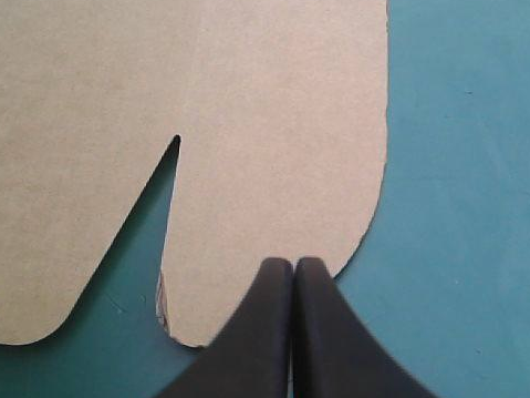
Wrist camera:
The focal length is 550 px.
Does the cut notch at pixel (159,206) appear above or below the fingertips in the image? above
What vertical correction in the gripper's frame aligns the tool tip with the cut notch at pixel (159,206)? down: 38 millimeters
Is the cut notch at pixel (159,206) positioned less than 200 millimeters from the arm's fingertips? yep
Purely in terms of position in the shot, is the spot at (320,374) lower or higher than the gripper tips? lower
